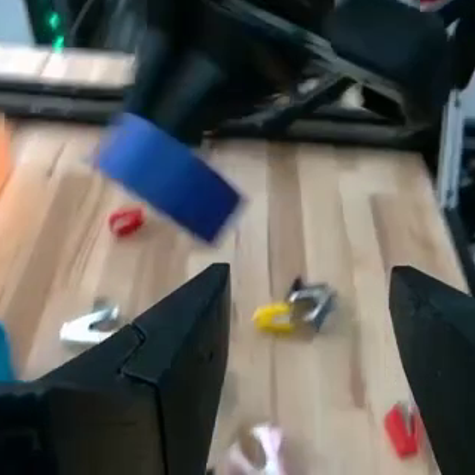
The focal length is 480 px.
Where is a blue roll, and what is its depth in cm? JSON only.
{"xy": [155, 165], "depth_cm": 17.7}
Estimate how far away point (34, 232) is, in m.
0.531
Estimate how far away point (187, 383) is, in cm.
7.1
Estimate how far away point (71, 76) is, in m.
0.727
